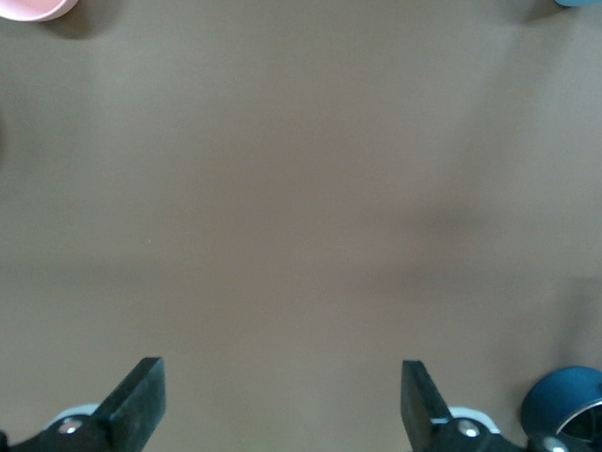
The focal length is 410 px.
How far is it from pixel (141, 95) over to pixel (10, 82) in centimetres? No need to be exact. The distance is about 16 cm.
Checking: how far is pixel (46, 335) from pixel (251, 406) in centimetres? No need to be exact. About 32 cm apart.
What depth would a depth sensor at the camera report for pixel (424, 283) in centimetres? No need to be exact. It's roughly 57 cm from the lens.
